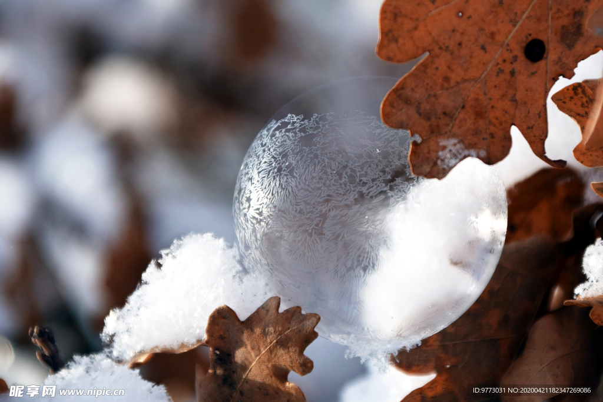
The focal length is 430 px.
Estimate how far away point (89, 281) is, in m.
0.086
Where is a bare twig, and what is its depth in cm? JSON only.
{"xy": [46, 348], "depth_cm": 6.6}
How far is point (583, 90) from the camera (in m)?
0.046
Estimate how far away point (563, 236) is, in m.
0.068
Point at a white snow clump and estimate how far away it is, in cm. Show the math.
Position in the image: (182, 297)
Edge pixels: (106, 343), (238, 265)
Size in the image = √((238 - 106)² + (343 - 265)²) = 153 px
Real size ≈ 2.3 cm
Distance = focal length · real size / size in the image = 430 · 2.3 / 153 = 6.5 cm
